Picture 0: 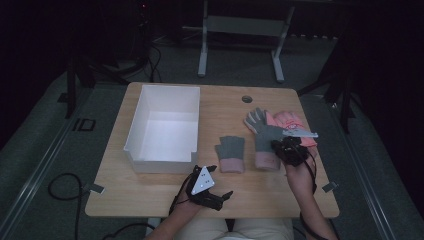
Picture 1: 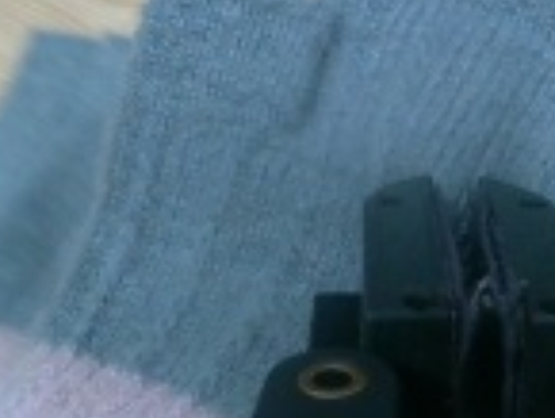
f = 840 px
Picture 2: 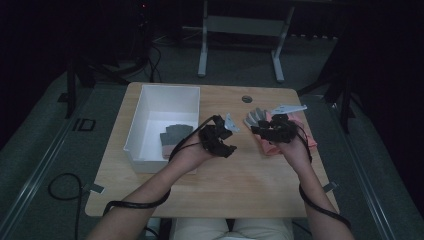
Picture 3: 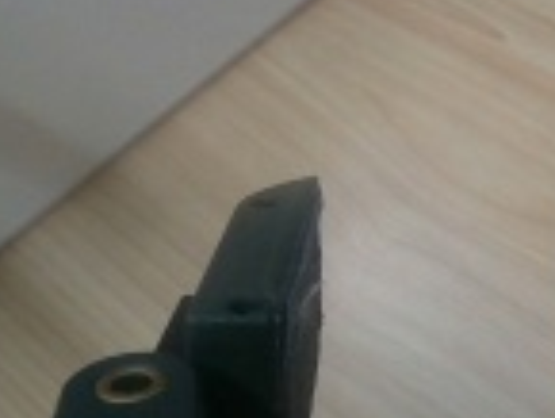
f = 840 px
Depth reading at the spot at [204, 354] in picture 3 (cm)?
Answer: 7
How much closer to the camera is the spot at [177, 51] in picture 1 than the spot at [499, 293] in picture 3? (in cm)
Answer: 16
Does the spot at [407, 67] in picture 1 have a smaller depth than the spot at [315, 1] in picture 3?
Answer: Yes
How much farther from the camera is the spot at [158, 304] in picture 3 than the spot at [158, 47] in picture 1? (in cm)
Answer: 18
